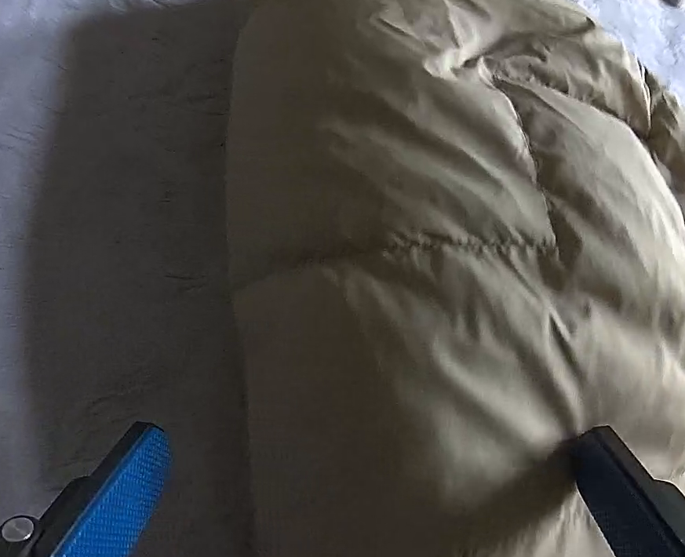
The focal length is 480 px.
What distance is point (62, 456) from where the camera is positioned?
153 mm

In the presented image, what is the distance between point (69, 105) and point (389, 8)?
0.14 meters

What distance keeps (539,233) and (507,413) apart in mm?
45

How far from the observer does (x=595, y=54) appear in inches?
5.62

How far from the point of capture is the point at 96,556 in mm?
74

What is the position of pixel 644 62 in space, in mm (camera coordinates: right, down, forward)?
(279, -205, 359)

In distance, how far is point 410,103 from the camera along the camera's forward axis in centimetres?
11.6

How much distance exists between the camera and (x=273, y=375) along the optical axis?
124 millimetres

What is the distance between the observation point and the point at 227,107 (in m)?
0.20

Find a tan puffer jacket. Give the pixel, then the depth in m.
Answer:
(442, 222), 0.110 m

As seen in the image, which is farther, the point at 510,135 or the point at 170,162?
the point at 170,162

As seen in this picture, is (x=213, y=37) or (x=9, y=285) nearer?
(x=9, y=285)

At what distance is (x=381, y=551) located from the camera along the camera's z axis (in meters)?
0.10

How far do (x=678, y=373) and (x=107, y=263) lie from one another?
202mm

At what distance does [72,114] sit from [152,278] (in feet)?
0.26

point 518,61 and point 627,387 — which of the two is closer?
point 627,387

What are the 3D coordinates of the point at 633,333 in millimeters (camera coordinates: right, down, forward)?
(80, 15, 117)

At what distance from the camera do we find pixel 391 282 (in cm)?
10.8
